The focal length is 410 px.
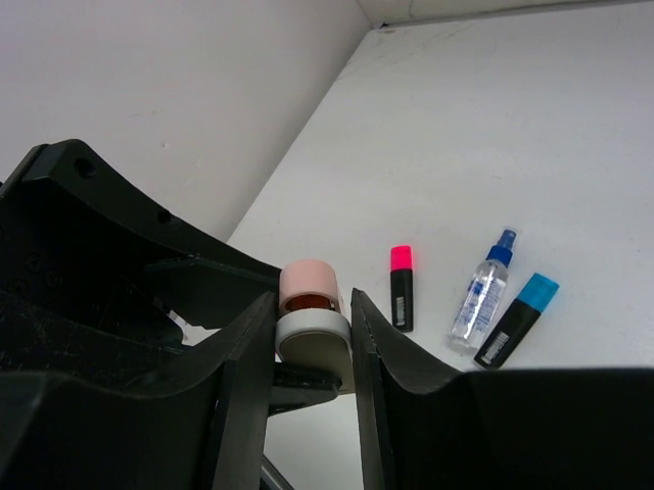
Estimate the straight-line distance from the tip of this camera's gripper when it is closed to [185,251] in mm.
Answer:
53

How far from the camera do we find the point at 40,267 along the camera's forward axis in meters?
0.13

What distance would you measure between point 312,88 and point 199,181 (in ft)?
0.95

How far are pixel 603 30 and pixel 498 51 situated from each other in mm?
127

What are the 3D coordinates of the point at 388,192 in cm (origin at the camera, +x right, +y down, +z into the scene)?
(8.3, -7.7, 56.2)

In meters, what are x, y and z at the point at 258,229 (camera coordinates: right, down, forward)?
(-0.121, -0.032, 0.688)

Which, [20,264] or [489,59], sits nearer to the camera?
[20,264]

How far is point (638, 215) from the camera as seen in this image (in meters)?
0.38

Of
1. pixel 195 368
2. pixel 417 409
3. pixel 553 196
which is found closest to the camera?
pixel 417 409

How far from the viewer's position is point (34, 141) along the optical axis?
53.7 cm

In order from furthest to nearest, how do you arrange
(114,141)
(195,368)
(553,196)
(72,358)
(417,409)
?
1. (114,141)
2. (553,196)
3. (72,358)
4. (195,368)
5. (417,409)

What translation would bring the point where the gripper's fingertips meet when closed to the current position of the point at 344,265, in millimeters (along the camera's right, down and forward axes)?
(26, 5, 394)

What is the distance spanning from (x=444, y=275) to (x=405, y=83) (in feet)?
1.18

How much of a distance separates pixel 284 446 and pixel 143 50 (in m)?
0.67

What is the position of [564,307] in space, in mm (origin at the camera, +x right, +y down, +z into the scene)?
(219, 56, 373)

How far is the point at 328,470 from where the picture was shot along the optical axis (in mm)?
29

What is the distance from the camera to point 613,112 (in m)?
0.44

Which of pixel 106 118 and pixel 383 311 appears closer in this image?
pixel 383 311

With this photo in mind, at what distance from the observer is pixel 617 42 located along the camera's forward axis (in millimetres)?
475

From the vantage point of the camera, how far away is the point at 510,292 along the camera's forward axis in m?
0.41

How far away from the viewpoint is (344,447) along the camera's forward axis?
0.098 ft

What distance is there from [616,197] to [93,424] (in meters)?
0.47

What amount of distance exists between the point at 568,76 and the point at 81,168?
54.8cm

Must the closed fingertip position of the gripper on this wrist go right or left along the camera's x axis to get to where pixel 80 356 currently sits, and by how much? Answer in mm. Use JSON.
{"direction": "left", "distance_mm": 66}

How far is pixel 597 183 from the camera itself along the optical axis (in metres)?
0.41

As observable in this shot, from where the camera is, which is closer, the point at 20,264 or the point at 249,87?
the point at 20,264

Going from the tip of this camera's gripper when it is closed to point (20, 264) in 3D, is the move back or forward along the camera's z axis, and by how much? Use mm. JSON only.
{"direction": "back", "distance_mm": 25}
